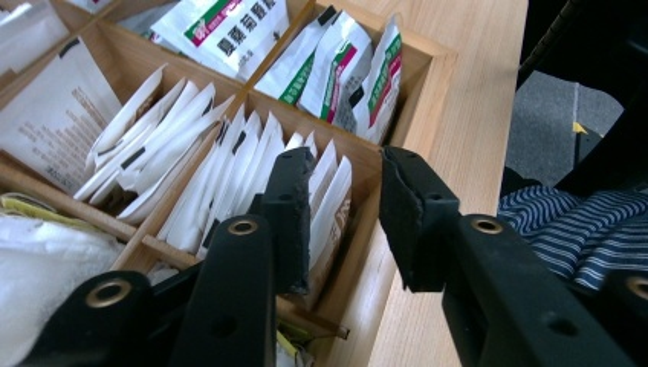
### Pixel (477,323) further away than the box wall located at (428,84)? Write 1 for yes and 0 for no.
0

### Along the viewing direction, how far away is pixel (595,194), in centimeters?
31.3 centimetres

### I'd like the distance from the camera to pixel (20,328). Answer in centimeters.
9.6 centimetres

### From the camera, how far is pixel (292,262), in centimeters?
8.3 centimetres

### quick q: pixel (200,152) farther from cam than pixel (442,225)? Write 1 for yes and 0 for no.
1

